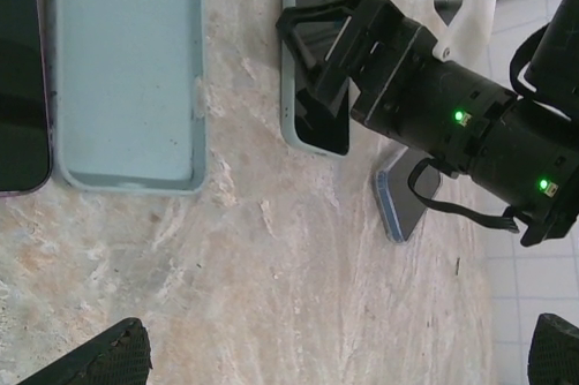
the bare dark phone left/right of gripper = Left
claw alignment to the empty light blue case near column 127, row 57 = Left by 9.9 cm, up by 2.9 cm
lateral correction for the grey-blue slab = Right
